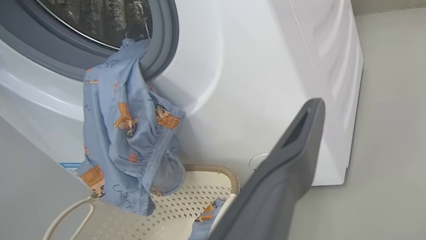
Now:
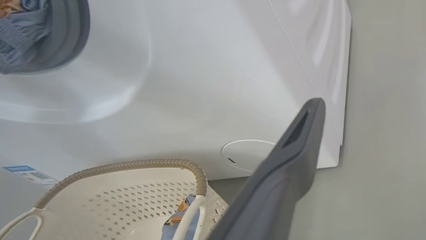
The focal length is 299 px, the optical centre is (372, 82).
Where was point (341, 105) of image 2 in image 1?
[349, 132]
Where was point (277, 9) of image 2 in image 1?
[311, 54]
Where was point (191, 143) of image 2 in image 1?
[228, 153]
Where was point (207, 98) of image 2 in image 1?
[250, 116]
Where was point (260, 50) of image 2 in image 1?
[298, 84]
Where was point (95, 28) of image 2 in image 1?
[178, 58]
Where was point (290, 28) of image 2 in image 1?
[318, 68]
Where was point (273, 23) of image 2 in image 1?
[307, 64]
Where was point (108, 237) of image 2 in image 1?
[140, 231]
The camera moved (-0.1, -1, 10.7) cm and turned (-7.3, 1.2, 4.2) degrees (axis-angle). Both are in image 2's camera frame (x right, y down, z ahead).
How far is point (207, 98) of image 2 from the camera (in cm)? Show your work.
Match in image 1: (250, 116)
Lens distortion: small
Without the rotation = (250, 116) rotated by (7.3, -1.2, -4.2) degrees = (245, 87)
Shift in x = 245 − 207 = 38 px
Pixels from centre = 245 − 372 = -127 px
Depth = (focal length × move right − pixels from centre × move ahead) ÷ shift = (299 × (-0.1) − (-127) × 10.7) ÷ 38 = (-29.9 − (-1358.9)) ÷ 38 = 1329 ÷ 38 = 35.0 cm
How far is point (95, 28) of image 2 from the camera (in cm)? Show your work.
Match in image 1: (178, 58)
Lens distortion: too large to triangulate
Depth ≈ 30.5 cm
